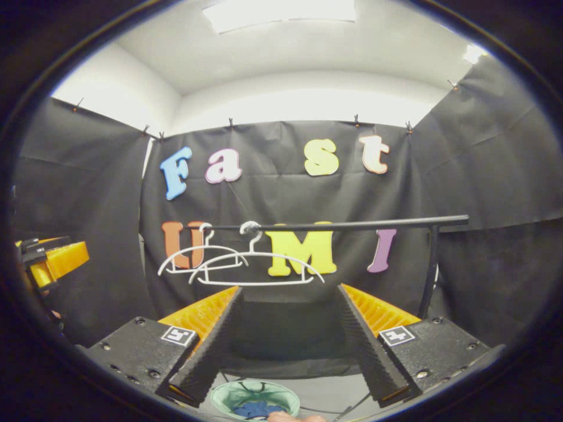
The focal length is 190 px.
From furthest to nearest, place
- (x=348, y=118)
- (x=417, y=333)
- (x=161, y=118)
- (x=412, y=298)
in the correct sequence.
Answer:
(x=161, y=118)
(x=348, y=118)
(x=412, y=298)
(x=417, y=333)

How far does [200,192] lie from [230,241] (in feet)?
1.166

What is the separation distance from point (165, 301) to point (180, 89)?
8.583 feet

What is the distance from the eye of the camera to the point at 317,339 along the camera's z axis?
869 mm

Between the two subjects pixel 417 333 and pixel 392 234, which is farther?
pixel 392 234

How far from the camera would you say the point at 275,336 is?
2.806ft

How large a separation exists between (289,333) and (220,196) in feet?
3.169

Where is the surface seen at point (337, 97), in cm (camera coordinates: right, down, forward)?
(57.7, -138.6, 160.1)

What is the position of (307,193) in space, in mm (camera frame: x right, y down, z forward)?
(135, -102, 965)

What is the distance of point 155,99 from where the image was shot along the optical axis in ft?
5.054

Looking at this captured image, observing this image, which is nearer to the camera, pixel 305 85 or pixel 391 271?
pixel 391 271

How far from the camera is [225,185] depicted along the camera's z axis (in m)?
1.000

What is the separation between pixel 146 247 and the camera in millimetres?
874

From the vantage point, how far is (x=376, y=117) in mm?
1176

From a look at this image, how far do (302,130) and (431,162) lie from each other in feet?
2.667

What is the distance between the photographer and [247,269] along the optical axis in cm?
90.9

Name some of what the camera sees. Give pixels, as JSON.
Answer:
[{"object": "rail", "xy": [335, 224]}, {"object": "hamper", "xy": [231, 396]}, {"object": "blue clothes", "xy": [256, 408]}]

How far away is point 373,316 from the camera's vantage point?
0.311 ft
